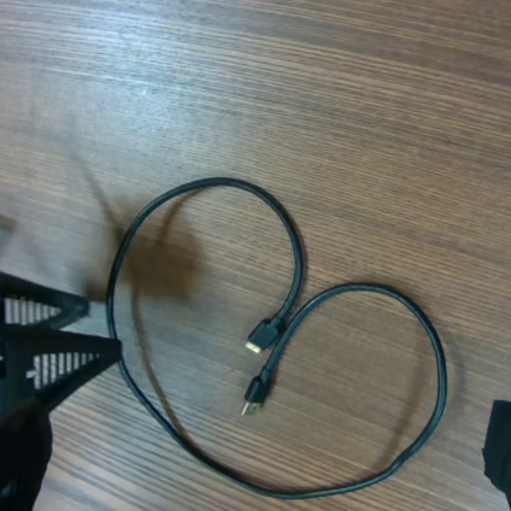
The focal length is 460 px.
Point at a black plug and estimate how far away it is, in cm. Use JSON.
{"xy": [266, 334], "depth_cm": 32.9}
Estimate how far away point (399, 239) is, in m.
0.30
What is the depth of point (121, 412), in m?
0.39
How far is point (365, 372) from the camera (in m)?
0.32
